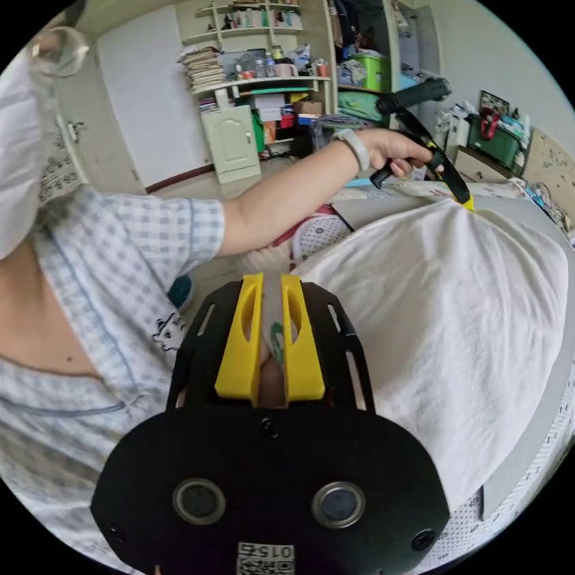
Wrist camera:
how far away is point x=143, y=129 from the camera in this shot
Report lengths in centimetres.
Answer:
137.0 cm
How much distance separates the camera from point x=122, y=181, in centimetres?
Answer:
141.7 cm
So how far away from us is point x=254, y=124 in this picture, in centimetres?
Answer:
150.7 cm
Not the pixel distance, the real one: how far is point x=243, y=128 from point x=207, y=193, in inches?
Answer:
29.0 in
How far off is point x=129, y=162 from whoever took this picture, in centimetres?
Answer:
153.1 cm
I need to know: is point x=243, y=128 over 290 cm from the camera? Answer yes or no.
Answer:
no
